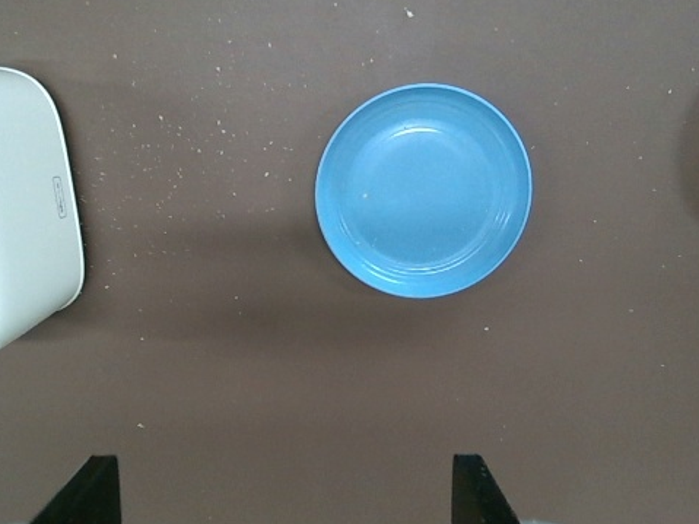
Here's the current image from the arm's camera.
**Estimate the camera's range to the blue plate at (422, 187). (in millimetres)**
537 mm or so.

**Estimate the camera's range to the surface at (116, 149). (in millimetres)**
522 mm or so.

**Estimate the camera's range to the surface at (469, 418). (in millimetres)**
612 mm or so.

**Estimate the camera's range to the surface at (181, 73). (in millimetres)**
507 mm or so.

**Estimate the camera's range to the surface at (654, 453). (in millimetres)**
631 mm or so.

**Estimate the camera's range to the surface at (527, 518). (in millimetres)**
649 mm or so.

